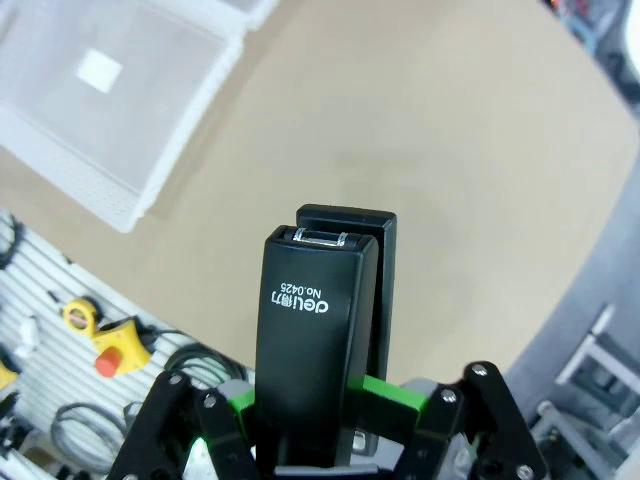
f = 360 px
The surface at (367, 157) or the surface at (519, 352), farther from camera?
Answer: The surface at (519, 352).
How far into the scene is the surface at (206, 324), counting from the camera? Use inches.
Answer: 16.0 inches.
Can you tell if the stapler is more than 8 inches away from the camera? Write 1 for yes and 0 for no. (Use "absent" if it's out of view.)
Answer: 0
